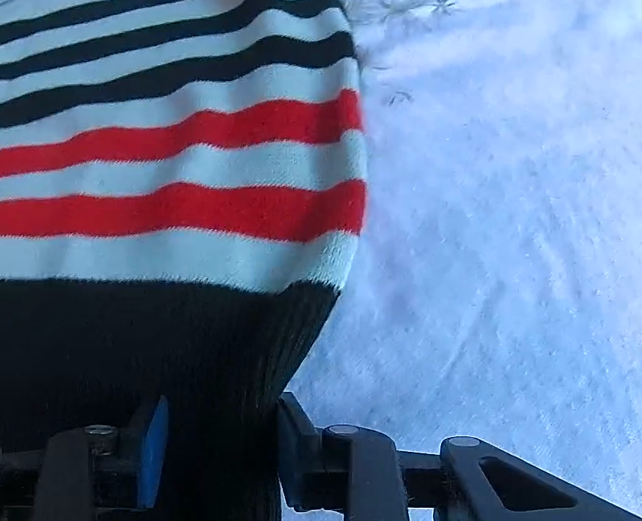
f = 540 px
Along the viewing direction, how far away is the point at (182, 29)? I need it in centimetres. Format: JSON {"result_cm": 23.7}
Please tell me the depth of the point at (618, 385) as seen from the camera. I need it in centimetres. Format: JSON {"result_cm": 14.5}
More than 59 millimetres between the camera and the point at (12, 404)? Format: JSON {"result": true}
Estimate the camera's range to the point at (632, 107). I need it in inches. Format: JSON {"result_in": 7.6}
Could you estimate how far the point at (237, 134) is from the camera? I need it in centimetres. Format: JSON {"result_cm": 19.8}
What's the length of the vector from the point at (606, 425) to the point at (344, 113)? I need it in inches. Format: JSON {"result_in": 5.5}
